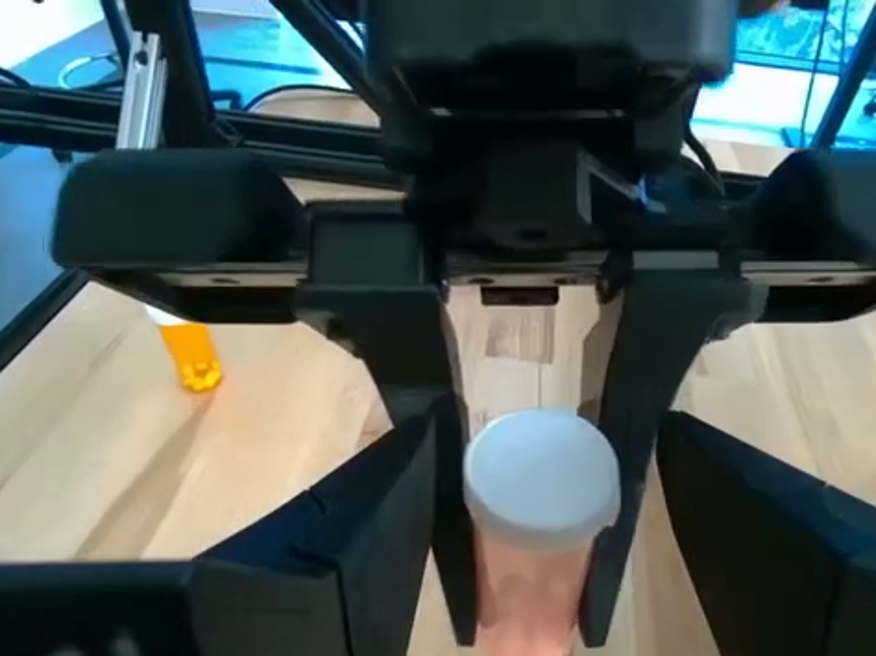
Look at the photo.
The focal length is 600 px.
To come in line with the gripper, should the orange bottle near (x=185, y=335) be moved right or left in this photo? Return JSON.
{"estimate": "right"}
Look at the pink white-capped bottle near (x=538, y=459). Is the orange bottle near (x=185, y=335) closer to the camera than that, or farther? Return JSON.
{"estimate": "farther"}
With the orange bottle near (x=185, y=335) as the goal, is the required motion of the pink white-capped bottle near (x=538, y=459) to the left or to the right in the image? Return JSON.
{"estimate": "left"}
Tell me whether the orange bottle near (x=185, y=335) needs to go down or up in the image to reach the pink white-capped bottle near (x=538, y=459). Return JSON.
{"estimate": "down"}
